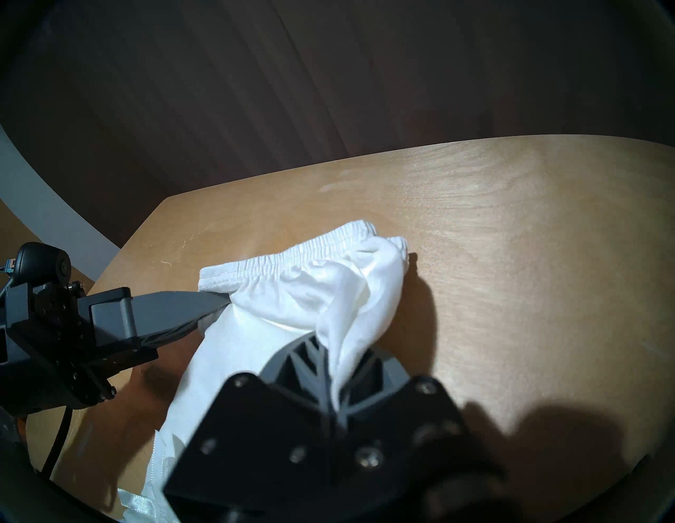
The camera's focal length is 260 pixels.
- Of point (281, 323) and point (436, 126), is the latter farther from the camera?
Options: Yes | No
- Yes
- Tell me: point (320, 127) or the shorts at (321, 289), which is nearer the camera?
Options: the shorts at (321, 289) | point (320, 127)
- the shorts at (321, 289)
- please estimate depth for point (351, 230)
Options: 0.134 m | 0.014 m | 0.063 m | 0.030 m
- 0.134 m
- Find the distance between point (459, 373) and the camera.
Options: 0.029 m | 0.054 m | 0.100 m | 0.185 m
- 0.100 m
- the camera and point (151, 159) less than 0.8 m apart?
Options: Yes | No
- No
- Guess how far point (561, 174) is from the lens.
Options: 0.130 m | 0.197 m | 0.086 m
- 0.130 m
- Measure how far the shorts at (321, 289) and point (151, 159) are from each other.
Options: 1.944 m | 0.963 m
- 1.944 m
